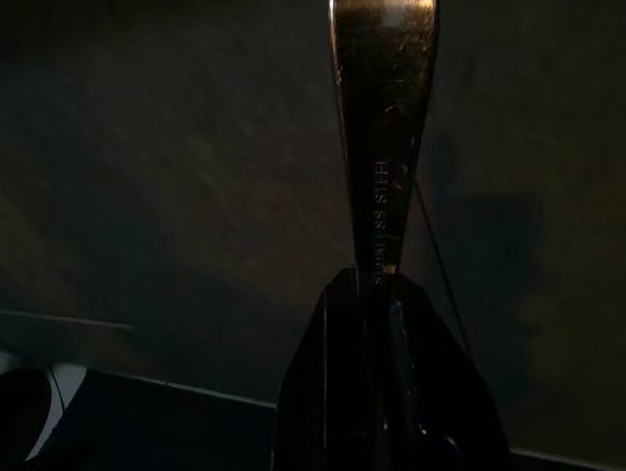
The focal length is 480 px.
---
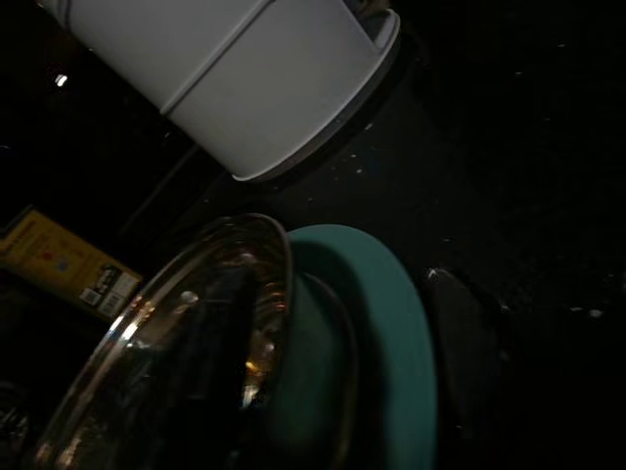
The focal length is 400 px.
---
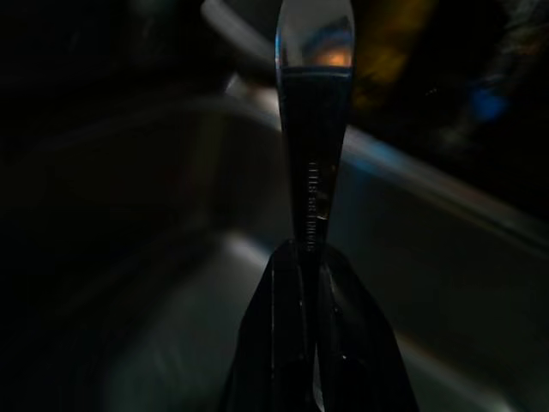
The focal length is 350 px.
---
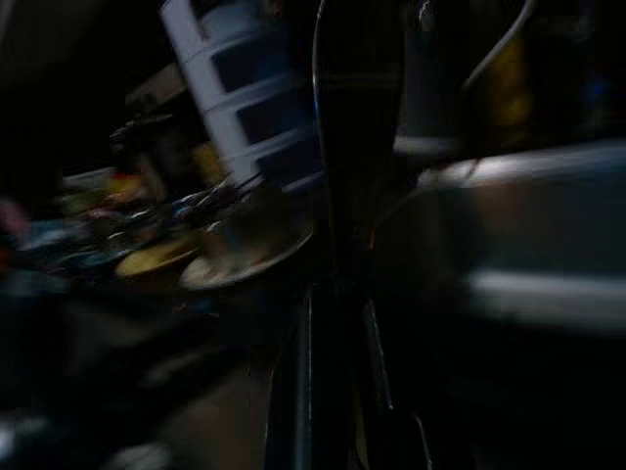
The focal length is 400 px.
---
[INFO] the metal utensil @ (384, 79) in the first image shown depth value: 7.2 cm
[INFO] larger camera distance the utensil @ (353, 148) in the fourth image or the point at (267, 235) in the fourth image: The point at (267, 235) in the fourth image
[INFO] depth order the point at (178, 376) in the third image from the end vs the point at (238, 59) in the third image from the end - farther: The point at (238, 59) in the third image from the end
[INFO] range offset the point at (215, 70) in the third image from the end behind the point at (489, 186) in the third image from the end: 15.5 cm
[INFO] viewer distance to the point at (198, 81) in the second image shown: 33.4 cm
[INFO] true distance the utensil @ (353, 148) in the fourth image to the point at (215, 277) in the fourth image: 41.8 cm
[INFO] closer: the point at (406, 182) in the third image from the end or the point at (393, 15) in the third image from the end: The point at (406, 182) in the third image from the end
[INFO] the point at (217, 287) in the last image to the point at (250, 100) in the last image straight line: 37.7 cm
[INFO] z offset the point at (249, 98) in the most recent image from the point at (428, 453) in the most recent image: 62.8 cm
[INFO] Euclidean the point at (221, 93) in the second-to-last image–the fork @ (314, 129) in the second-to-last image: 32.8 cm
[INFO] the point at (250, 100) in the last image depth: 69.1 cm
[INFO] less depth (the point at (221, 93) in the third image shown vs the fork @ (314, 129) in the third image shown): The fork @ (314, 129) in the third image shown
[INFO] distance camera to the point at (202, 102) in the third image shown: 36.2 cm
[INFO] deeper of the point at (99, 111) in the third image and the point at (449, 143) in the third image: The point at (449, 143) in the third image
